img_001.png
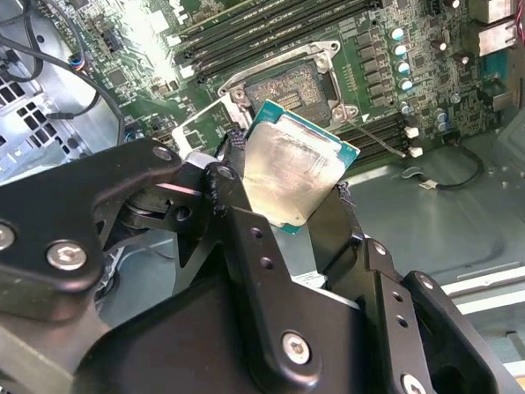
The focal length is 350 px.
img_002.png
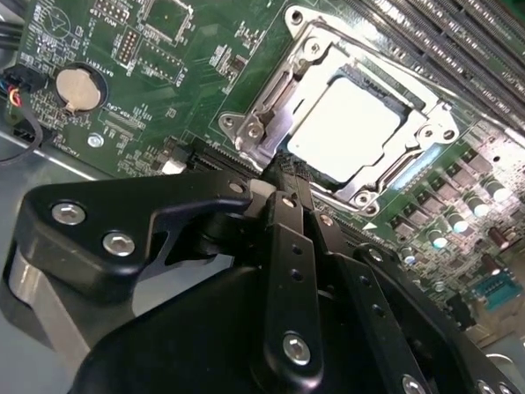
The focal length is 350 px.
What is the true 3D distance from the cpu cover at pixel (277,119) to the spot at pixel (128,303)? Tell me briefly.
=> 11.3cm or so.
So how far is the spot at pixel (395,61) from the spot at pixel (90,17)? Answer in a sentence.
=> It comes to 13.3cm.
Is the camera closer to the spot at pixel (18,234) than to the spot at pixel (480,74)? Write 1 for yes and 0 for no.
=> 1
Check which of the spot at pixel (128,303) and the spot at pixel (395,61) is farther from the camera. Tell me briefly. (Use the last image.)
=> the spot at pixel (395,61)
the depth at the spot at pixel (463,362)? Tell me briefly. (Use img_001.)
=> Maybe 8.8cm.
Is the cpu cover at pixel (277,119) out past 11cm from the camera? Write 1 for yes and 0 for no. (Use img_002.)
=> 1
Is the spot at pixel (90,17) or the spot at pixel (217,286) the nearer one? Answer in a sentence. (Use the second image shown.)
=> I'd say the spot at pixel (217,286).
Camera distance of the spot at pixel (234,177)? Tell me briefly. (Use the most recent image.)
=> About 11.6cm from the camera.
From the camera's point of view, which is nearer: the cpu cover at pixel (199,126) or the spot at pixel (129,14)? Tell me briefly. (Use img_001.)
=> the spot at pixel (129,14)
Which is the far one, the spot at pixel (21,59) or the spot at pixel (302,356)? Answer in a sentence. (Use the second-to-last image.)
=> The more distant is the spot at pixel (21,59).
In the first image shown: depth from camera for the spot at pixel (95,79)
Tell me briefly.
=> 28.3cm, roughly.
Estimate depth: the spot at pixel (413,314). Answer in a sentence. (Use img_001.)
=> I'd estimate 9.1cm.
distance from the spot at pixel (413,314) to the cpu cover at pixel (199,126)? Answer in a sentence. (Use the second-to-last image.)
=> It's about 25.2cm.
